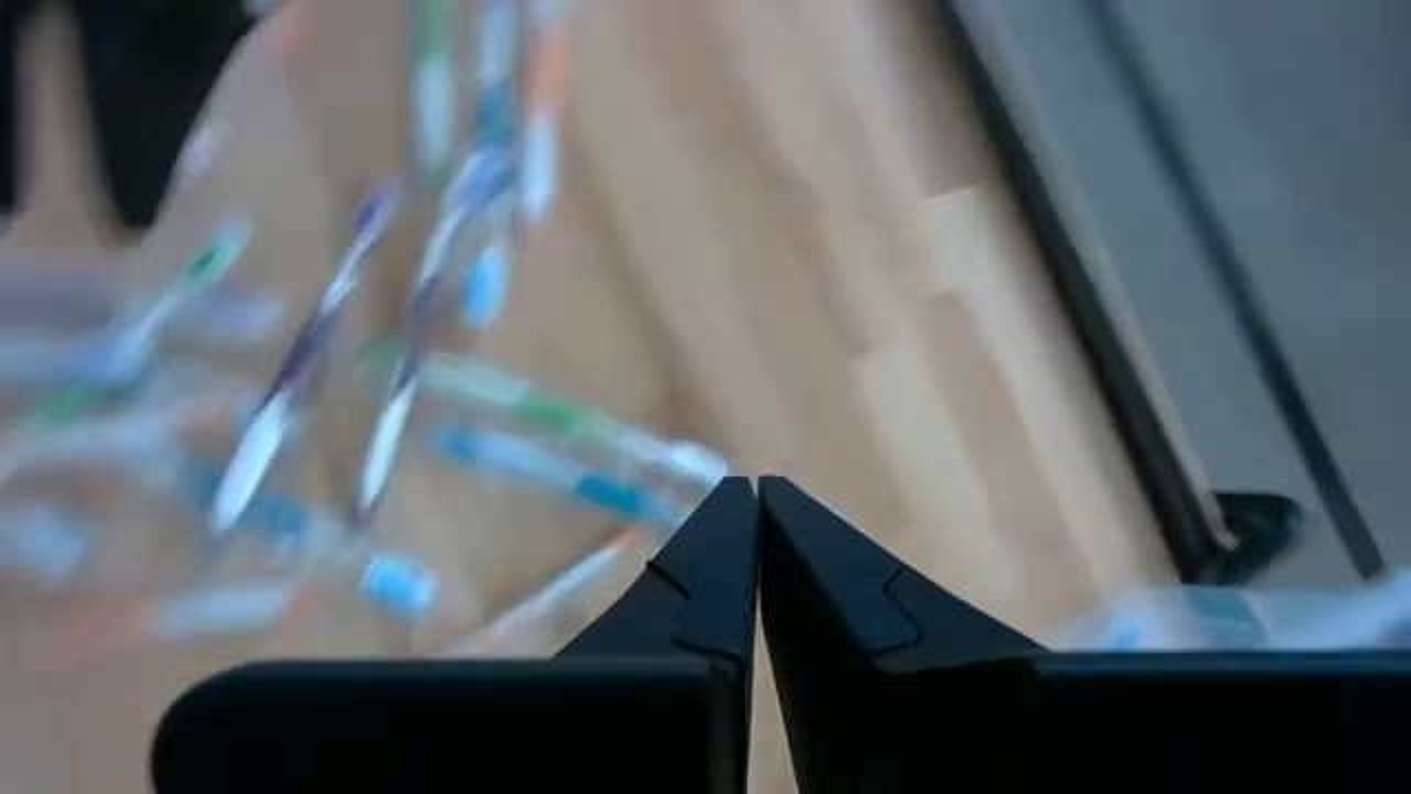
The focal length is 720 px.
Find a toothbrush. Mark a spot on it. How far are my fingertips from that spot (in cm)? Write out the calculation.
Where the fingertips would meet: pixel (771, 513), depth ≈ 10.9 cm
Toothbrush: pixel (287, 395), depth ≈ 32.1 cm
Ahead = object depth − fingertip depth = 32.1 − 10.9 = 21.2 cm
Right of the fingertips ≈ -19.7 cm
Down from the fingertips ≈ -1.6 cm
Total distance = √(ahead² + right² + down²) = √(21.2² + (-19.7)² + (-1.6)²) = 29.0 cm
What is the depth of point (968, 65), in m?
0.424
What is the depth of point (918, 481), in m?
0.389
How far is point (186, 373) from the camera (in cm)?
32.2
